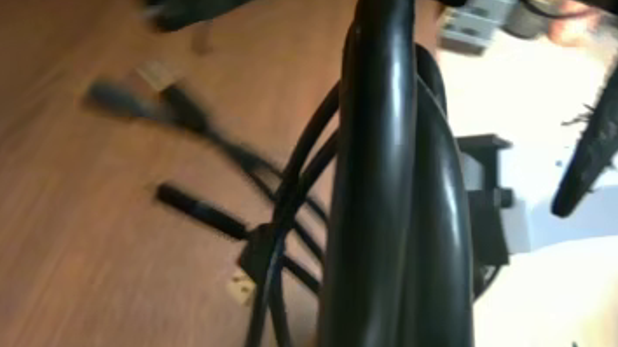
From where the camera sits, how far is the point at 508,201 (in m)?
0.332

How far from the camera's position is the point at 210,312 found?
1.480 feet

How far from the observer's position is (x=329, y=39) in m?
0.696

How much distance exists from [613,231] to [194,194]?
1.128ft

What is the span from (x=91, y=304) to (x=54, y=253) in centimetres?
5.2

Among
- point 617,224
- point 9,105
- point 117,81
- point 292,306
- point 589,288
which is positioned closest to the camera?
point 617,224

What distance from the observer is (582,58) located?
246.4 cm

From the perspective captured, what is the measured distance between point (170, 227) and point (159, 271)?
0.041 meters

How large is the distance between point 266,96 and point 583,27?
8.118 ft

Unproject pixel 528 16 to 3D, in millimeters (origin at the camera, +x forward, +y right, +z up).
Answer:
(2383, 972, 702)

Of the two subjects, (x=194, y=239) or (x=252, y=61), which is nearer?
(x=194, y=239)

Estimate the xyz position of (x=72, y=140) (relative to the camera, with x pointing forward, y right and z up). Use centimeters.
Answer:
(53.4, -20.2, 3.0)

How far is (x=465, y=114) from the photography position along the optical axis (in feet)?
6.754

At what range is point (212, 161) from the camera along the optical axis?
544 mm

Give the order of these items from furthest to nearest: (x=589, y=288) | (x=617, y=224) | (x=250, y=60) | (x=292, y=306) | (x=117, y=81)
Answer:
(x=589, y=288), (x=250, y=60), (x=117, y=81), (x=292, y=306), (x=617, y=224)

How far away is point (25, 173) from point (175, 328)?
18.5 centimetres

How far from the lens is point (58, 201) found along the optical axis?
19.38 inches

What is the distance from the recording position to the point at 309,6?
2.397 ft

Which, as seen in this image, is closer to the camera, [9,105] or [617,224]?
[617,224]

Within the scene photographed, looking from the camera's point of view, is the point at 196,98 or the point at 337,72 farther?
the point at 337,72

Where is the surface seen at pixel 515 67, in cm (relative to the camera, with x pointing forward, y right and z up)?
(231.3, 88.4, 45.7)

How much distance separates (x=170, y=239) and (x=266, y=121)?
163 mm

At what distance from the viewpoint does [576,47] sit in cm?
251.8
